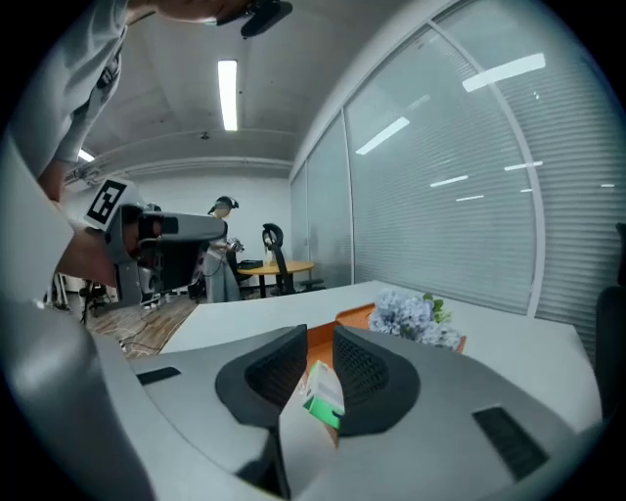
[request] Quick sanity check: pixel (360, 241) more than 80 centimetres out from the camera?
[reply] Yes
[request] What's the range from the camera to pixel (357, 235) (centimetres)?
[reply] 126.7 centimetres
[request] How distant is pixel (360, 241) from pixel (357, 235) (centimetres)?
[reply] 6.6 centimetres
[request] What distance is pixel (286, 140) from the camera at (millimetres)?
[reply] 3481 millimetres
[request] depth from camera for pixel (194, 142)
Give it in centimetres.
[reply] 298.7 centimetres
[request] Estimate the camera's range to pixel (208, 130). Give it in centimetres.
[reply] 220.7 centimetres
